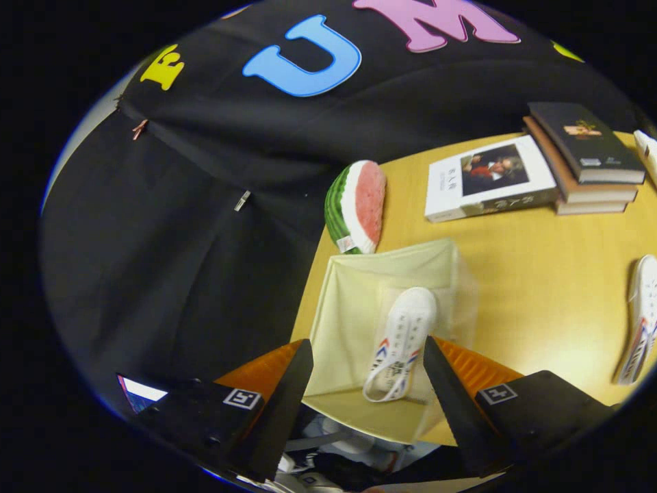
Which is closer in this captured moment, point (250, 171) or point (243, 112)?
point (243, 112)

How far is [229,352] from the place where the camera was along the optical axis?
2.691 ft

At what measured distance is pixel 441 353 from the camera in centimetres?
10.6

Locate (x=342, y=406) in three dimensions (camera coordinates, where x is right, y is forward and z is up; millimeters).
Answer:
(7, 261, -279)

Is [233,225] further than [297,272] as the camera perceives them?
No

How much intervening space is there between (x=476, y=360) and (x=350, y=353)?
0.323 m

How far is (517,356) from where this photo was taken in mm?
202

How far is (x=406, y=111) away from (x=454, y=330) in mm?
676

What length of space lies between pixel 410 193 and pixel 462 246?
0.245 meters

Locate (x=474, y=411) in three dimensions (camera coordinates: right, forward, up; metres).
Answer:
(0.052, 0.048, -0.074)

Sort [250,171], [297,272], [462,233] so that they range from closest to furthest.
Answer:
[462,233] < [250,171] < [297,272]

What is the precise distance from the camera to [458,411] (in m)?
0.058

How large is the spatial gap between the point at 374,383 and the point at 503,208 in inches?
17.50

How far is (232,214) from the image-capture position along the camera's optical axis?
0.979 meters

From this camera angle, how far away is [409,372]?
0.314 meters

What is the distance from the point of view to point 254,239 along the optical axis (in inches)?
40.68

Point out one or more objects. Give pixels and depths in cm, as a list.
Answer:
- pale cream storage box [352,301]: 38.9 cm
- watermelon-slice toy [357,205]: 49.0 cm
- white book [489,178]: 32.0 cm

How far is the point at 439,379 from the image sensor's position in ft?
0.297
